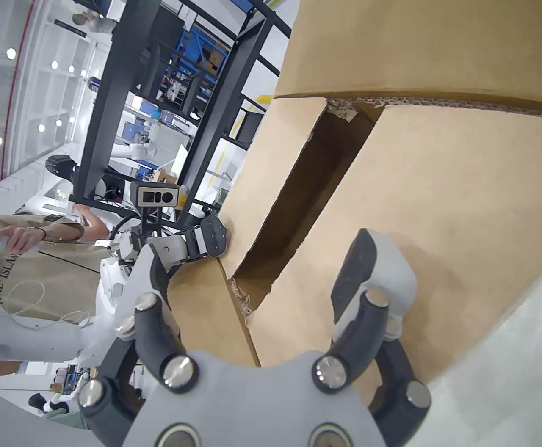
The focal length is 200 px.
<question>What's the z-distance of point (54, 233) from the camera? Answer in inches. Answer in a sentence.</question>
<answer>The camera sees point (54, 233) at a depth of 26.8 inches.</answer>
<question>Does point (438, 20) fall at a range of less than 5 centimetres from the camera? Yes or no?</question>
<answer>no</answer>
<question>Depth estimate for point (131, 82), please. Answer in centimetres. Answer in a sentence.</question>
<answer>The depth of point (131, 82) is 71.3 centimetres.</answer>
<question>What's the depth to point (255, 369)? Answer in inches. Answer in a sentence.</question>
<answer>Measured from the camera, point (255, 369) is 2.3 inches away.</answer>
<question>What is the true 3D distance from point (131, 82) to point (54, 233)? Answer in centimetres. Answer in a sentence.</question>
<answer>The Euclidean distance from point (131, 82) to point (54, 233) measures 61.0 centimetres.</answer>
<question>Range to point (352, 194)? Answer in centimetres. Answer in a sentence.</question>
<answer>Measured from the camera, point (352, 194) is 15.6 centimetres away.</answer>
